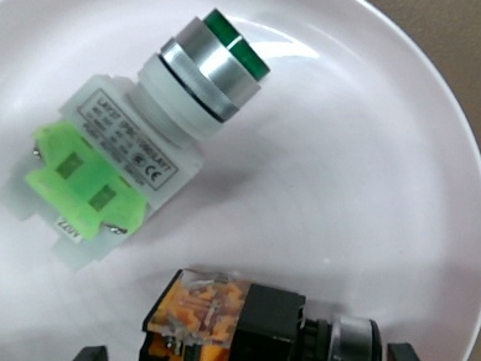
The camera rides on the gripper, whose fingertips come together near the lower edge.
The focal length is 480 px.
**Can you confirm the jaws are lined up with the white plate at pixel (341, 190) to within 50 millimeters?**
No

